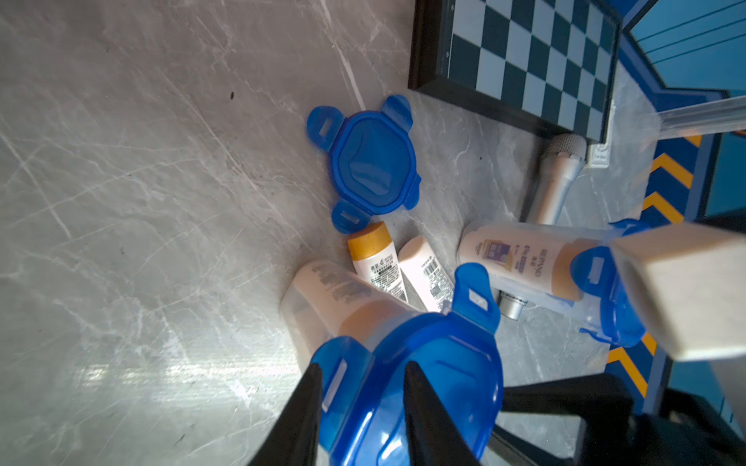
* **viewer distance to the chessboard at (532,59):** 27.5 cm
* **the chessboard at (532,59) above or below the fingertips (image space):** above
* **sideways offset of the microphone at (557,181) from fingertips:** 24.5 cm right
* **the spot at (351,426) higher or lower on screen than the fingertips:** lower
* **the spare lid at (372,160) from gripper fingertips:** 17.4 cm
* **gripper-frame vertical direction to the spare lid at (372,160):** up
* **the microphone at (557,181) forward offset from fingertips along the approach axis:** 25.8 cm
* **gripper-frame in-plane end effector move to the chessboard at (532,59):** 17.7 cm right, 11.3 cm up
